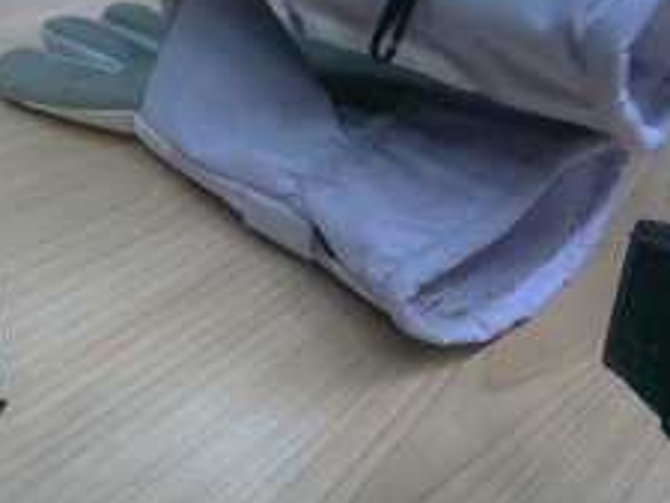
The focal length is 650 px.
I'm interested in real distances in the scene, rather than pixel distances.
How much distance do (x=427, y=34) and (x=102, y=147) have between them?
140 millimetres

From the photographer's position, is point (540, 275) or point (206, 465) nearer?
point (206, 465)

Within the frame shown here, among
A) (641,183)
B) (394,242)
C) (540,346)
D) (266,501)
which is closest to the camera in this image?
(266,501)

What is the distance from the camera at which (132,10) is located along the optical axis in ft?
1.027

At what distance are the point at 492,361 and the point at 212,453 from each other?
0.255ft

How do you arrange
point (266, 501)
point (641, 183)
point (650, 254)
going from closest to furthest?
point (650, 254)
point (266, 501)
point (641, 183)

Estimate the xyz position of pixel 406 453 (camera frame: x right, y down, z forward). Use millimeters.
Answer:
(16, 46, 154)

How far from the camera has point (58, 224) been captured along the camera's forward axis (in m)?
0.205

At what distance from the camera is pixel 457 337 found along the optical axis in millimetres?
171

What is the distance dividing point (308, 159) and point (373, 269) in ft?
0.181

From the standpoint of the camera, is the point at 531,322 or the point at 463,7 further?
the point at 531,322

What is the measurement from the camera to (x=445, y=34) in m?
0.166

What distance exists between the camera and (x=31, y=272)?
186mm

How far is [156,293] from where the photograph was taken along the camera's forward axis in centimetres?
18.6

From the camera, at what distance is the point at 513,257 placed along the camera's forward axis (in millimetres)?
188

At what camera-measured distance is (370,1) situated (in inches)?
6.64

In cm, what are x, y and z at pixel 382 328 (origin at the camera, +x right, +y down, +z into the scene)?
(1.2, 2.1, 18.5)

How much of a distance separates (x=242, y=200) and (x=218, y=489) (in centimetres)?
9.3

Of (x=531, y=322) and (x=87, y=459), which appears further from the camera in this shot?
(x=531, y=322)

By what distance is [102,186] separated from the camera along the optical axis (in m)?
0.225

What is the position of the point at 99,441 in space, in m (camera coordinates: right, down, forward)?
(-0.054, 0.044, 0.145)

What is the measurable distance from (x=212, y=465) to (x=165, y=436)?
0.014 m

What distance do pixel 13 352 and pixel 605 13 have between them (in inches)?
6.39
